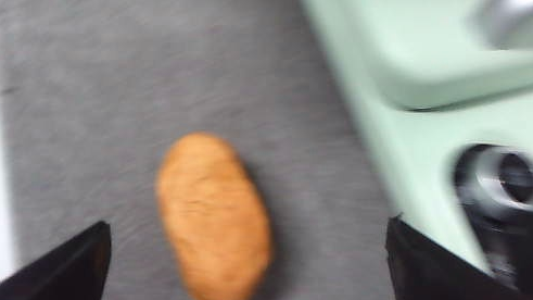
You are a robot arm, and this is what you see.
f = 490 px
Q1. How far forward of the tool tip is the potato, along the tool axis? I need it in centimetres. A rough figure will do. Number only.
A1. 11

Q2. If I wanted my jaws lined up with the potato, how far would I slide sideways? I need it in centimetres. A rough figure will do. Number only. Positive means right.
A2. -2

